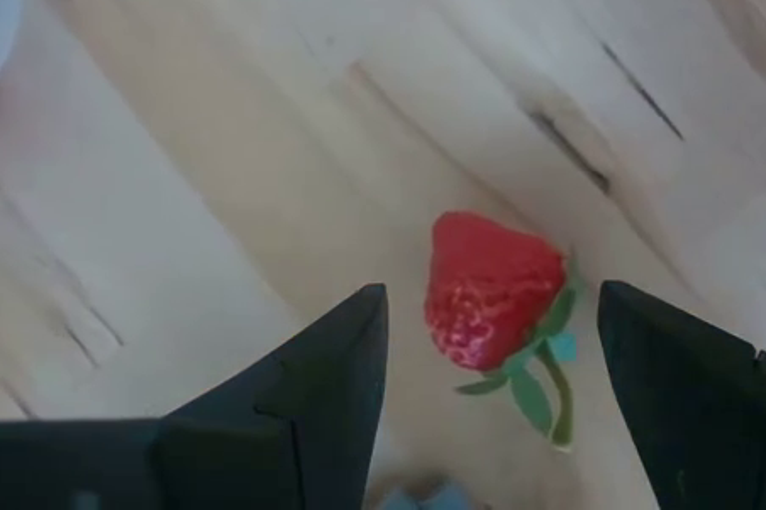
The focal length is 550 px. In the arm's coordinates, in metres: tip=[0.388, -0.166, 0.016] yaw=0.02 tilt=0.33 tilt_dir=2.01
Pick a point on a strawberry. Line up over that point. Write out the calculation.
Strawberry: at (490, 288)
Spot straight below the gripper: (498, 296)
Gap right in the picture: about -0.001 m
Gap up in the picture: about 0.001 m
Picture right, in the arm's axes = (cos(yaw), sin(yaw)) = (cos(0.02), sin(0.02)) = (1.000, 0.020)
Picture up, in the arm's axes = (-sin(yaw), cos(yaw)) = (-0.020, 1.000)
Move = gap right * picture right + gap up * picture up = -0.001 * (1.000, 0.020) + 0.001 * (-0.020, 1.000) = (-0.001, 0.001) m
New position = tip + move = (0.388, -0.166) + (-0.001, 0.001) = (0.387, -0.165) m
Distance to move = sqrt((-0.001)^2 + 0.001^2) = 0.001 m
Lined up before moving (within 0.02 m)? 0.001 < 0.02, so yes
